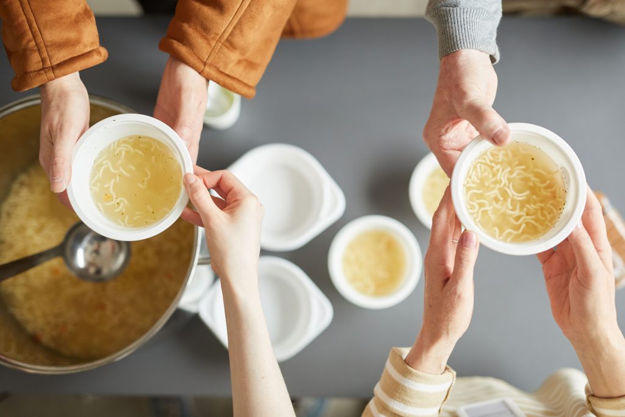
**Question:** Please report the distance between the lens and the bowl of noodle soup at (519, 190).
(A) 31 centimetres
(B) 54 centimetres
**Answer:** (B)

**Question:** Which object has the greater depth, the spot at pixel (193, 3) or the spot at pixel (274, 284)?
(A) the spot at pixel (193, 3)
(B) the spot at pixel (274, 284)
**Answer:** (B)

**Question:** Pick the nearer of the small white bowl at (570, 183) and the spot at pixel (127, 319).
(A) the spot at pixel (127, 319)
(B) the small white bowl at (570, 183)
**Answer:** (B)

